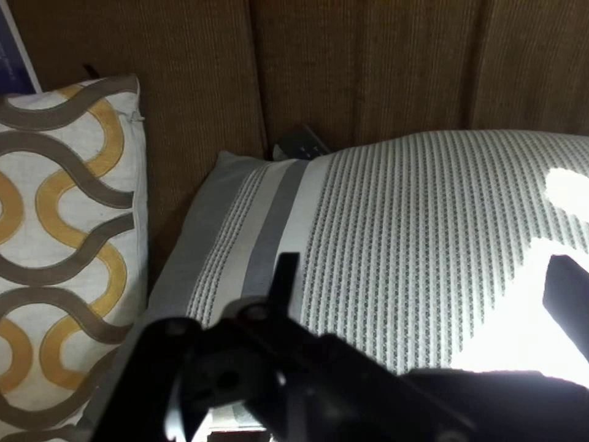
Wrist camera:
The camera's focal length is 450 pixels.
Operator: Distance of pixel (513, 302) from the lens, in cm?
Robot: Somewhere near 28.9 cm.
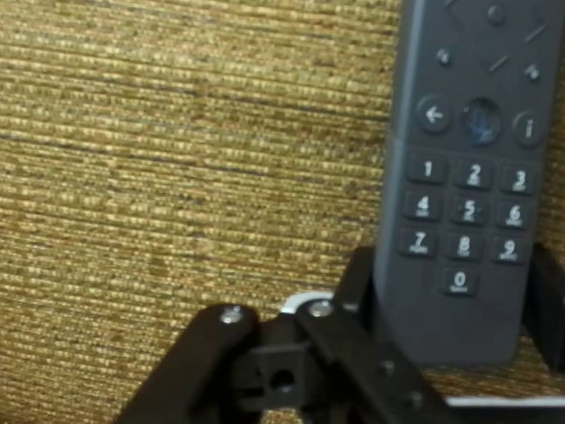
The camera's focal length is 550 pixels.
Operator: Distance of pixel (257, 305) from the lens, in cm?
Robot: Somewhere near 17.2 cm.
